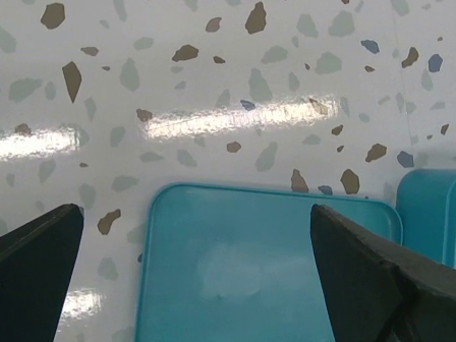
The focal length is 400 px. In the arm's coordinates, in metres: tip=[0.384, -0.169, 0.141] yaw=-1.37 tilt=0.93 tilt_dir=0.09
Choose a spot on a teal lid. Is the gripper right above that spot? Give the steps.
Teal lid: pixel (233, 312)
Going straight down, the gripper lands at: (173, 198)
Gap right in the picture ≈ 0.042 m
Gap up in the picture ≈ -0.080 m
Picture right, in the arm's axes = (cos(yaw), sin(yaw)) = (cos(-1.37), sin(-1.37)) = (0.199, -0.980)
Picture up, in the arm's axes = (-sin(yaw), cos(yaw)) = (0.980, 0.199)
Move = gap right × picture right + gap up × picture up = 0.042 × (0.199, -0.980) + (-0.080) × (0.980, 0.199) = (-0.070, -0.057) m
New position = tip + move = (0.384, -0.169) + (-0.070, -0.057) = (0.314, -0.226) m
Distance to move = √((-0.070)² + (-0.057)²) = 0.090 m
Lined up (within 0.02 m)? 0.090 ≥ 0.02, so no
